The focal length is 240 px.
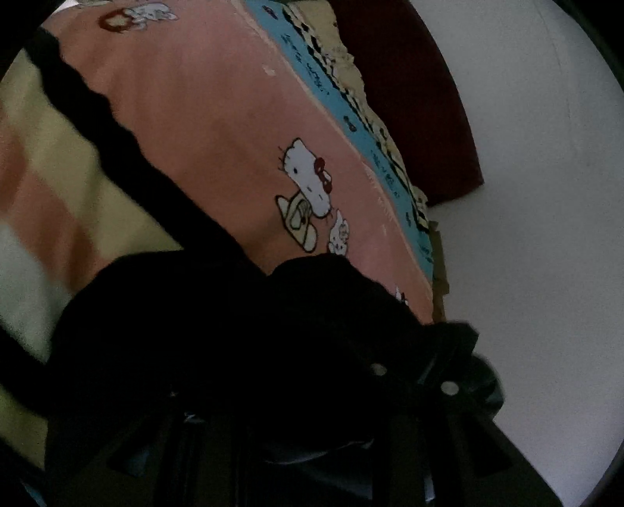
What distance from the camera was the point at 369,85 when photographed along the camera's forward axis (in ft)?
3.100

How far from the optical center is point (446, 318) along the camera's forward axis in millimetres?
1055

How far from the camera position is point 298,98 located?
1.416ft

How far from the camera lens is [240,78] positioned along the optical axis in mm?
268

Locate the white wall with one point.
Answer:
(546,234)

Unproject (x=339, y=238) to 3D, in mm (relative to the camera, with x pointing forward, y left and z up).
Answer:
(445, -56, 46)

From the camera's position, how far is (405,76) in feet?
2.852

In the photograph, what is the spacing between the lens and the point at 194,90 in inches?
7.52

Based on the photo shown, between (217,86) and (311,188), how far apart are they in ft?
0.735

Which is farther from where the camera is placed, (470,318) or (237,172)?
(470,318)

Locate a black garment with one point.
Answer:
[218, 335]

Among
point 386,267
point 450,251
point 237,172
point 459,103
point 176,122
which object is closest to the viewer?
point 176,122

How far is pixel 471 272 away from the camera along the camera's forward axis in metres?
1.101

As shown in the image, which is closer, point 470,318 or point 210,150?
point 210,150

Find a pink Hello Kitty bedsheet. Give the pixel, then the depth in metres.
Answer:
(218,129), 0.220 metres

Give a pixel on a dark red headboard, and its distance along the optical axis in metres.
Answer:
(413, 94), 0.937 metres

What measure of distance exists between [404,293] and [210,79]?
2.599 feet

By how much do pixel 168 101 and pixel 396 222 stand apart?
0.863 m

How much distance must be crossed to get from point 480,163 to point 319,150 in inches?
57.56

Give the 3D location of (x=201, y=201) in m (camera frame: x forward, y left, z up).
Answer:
(0.187, 0.092, 0.053)

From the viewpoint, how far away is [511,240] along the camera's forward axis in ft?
3.299
